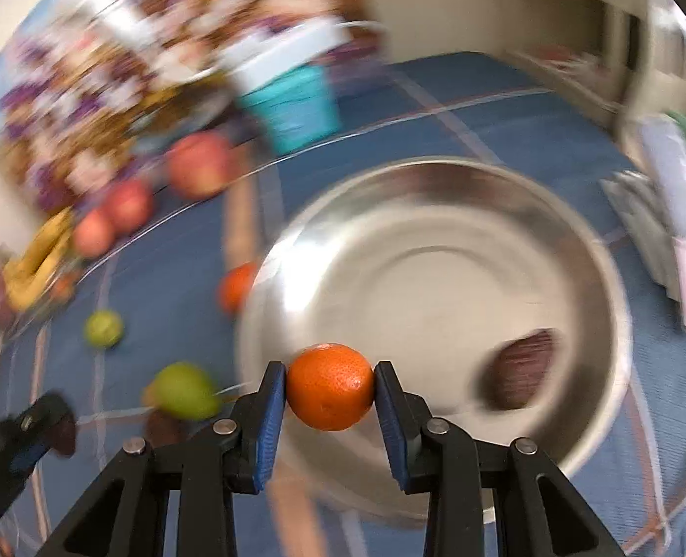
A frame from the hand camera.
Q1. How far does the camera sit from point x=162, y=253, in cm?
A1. 27.8 cm

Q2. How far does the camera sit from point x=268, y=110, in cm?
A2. 25.5 cm

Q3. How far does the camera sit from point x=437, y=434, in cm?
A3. 7.2 cm

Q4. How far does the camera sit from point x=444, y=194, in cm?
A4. 20.8 cm

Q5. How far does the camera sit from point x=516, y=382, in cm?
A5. 12.2 cm

